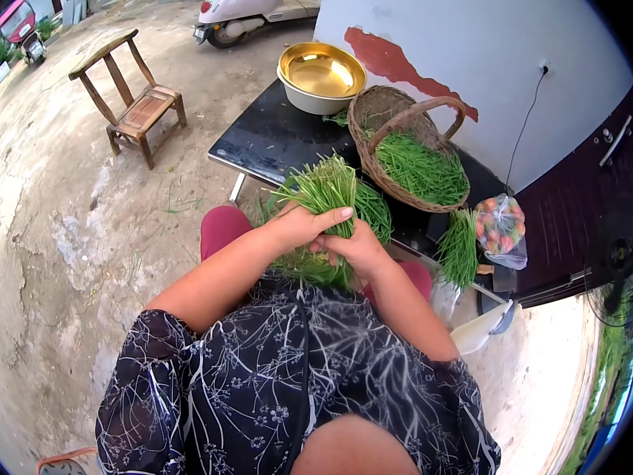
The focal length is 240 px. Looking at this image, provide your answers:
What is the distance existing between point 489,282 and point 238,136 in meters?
1.071

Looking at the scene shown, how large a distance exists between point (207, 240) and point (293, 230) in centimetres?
34.2

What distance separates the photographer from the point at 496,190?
1102 millimetres

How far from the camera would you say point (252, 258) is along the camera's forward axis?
30.3cm

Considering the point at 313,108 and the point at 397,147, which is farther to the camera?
the point at 313,108

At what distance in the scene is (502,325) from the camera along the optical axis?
3.672 ft

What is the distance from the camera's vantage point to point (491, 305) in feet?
3.637

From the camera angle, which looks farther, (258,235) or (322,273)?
(322,273)

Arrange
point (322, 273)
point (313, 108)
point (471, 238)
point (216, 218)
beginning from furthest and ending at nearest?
point (313, 108) > point (471, 238) > point (216, 218) > point (322, 273)

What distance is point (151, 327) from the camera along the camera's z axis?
227 mm

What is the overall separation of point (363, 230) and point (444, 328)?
20.3cm

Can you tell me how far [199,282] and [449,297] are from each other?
1.025 meters

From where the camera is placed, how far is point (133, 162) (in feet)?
3.341

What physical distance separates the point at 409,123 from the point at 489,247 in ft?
1.703

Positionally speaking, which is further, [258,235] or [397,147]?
[397,147]

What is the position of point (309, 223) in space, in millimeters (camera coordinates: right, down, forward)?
(-10, -18, 322)

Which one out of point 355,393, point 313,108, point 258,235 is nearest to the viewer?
point 355,393

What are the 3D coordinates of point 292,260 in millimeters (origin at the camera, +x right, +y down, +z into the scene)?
(-101, 95, 1014)

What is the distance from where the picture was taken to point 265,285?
0.397 metres

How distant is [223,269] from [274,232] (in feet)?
0.271

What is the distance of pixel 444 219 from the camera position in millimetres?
747

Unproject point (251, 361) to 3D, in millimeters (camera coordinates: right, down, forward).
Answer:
(-58, 116, 200)

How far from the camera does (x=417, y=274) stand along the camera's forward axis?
2.134 ft
